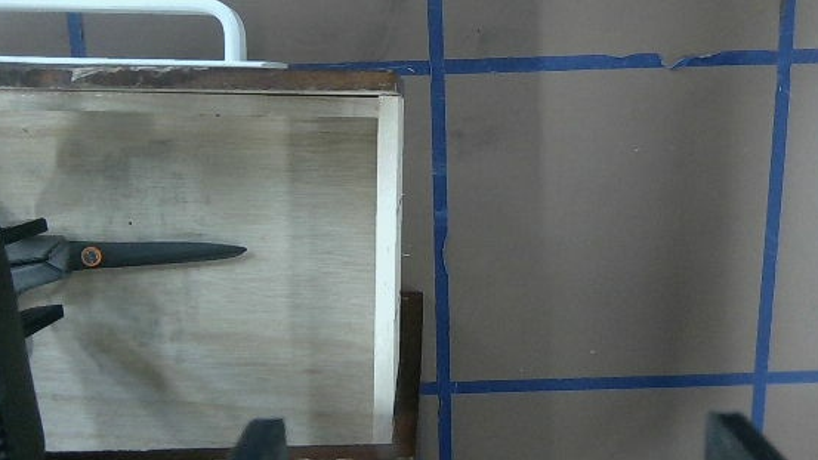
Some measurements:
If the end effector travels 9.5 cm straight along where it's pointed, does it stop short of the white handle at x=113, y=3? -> yes
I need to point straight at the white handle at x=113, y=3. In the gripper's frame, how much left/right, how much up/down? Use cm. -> Aligning the claw with the white handle at x=113, y=3 in the end effector's frame takes 16.3 cm to the left and 12.4 cm up.
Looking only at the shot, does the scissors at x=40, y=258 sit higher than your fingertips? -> Yes.
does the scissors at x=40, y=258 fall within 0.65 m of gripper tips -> yes
